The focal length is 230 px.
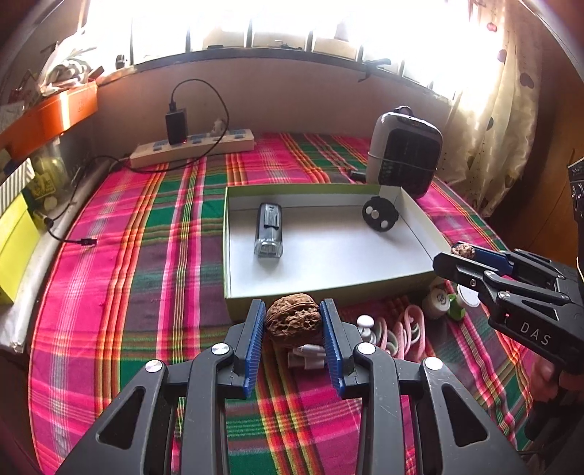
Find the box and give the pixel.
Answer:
(234,288)

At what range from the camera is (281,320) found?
0.341 feet

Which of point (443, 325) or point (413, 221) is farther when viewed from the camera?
point (413, 221)

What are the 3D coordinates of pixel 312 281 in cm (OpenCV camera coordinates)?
(1.9, 3.0, 20.5)

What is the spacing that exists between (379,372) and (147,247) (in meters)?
0.245

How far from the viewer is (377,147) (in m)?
0.287

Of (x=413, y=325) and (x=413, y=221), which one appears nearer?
(x=413, y=325)

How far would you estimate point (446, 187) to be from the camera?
0.418 m

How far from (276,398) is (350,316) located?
3.68 inches

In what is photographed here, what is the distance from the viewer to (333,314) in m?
0.100

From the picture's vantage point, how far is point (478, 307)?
7.75 inches

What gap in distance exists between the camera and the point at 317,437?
113mm

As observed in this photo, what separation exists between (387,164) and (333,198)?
10.6 centimetres

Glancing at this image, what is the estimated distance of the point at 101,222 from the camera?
0.228m

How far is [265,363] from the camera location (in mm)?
150

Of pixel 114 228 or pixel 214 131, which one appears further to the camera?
pixel 214 131

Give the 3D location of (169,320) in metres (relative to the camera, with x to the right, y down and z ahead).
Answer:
(-0.102, 0.061, 0.162)

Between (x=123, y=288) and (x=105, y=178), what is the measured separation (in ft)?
1.030
